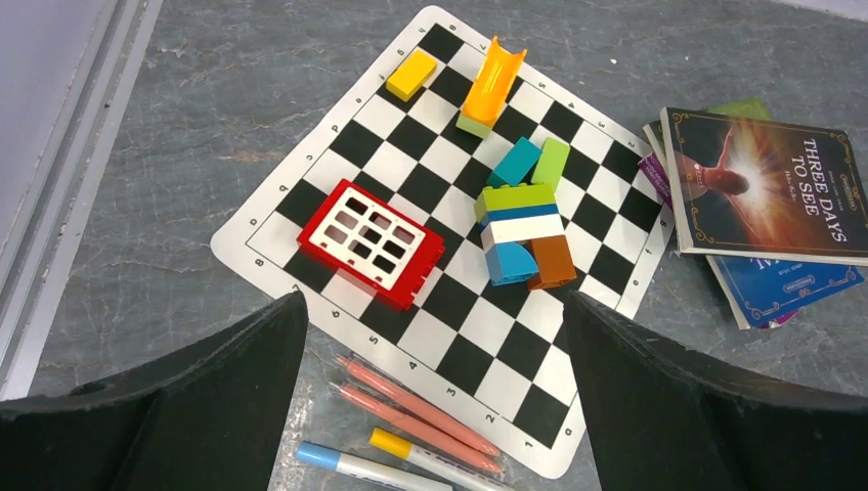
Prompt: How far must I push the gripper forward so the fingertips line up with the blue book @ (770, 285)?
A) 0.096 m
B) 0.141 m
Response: B)

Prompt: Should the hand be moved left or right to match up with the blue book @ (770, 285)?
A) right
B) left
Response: A)

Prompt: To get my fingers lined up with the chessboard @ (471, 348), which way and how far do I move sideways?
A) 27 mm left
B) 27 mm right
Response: B)

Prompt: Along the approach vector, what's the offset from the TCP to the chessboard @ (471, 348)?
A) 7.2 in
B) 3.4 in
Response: B)

